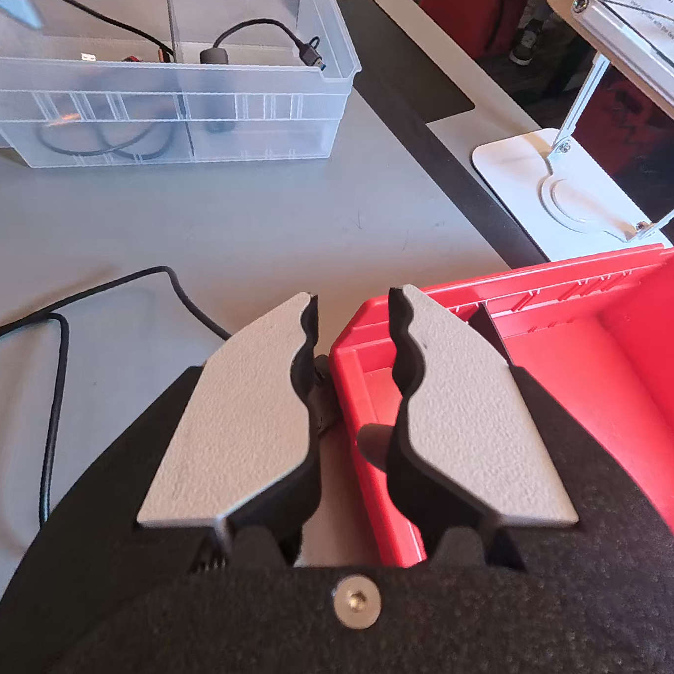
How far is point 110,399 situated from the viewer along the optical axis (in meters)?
0.28

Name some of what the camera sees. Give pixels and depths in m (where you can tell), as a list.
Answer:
- black hub [322,392]
- clear bin [140,135]
- red bin [628,387]: 0.346 m
- dark strip [397,63]: 0.496 m

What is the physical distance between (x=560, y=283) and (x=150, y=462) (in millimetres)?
294

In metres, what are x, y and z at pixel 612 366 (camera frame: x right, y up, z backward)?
(0.255, -0.026, -0.353)

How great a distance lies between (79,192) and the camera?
34.9 cm

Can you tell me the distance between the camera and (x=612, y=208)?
1.424 feet

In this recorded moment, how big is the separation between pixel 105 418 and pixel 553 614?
0.29 m

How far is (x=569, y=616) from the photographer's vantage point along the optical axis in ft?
0.16

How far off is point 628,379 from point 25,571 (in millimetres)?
425

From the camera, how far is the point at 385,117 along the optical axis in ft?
1.48

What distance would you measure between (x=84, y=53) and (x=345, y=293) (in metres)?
0.38

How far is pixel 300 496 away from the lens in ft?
0.24

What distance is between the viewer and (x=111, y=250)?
33.1 cm

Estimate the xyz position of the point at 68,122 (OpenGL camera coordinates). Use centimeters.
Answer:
(-20.5, 16.7, -31.3)

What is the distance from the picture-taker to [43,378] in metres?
0.28
